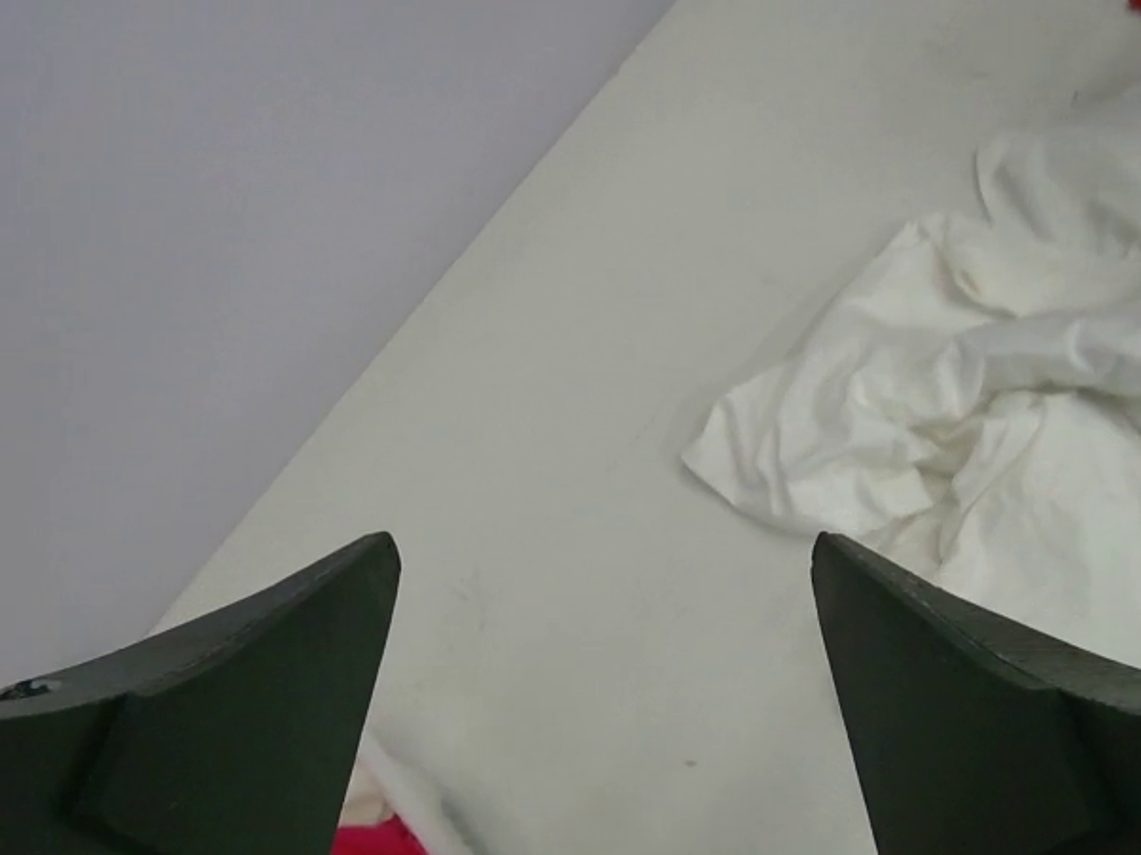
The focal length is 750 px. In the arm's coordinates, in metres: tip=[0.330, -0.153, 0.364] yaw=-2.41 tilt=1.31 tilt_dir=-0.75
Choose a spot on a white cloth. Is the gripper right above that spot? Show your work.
White cloth: at (990, 415)
Spot straight below the gripper: (803, 705)
Offset right in the picture ≈ 0.123 m
Offset up in the picture ≈ 0.142 m
Picture right, in the arm's axes = (cos(yaw), sin(yaw)) = (cos(-2.41), sin(-2.41)) = (-0.744, -0.668)
Picture up, in the arm's axes = (-sin(yaw), cos(yaw)) = (0.668, -0.744)
Move = offset right · picture right + offset up · picture up = 0.123 · (-0.744, -0.668) + 0.142 · (0.668, -0.744) = (0.003, -0.188) m
New position = tip + move = (0.330, -0.153) + (0.003, -0.188) = (0.333, -0.341) m
Length of the move = √(0.003² + (-0.188)²) = 0.188 m
Lined up (within 0.02 m)? 0.188 ≥ 0.02, so no
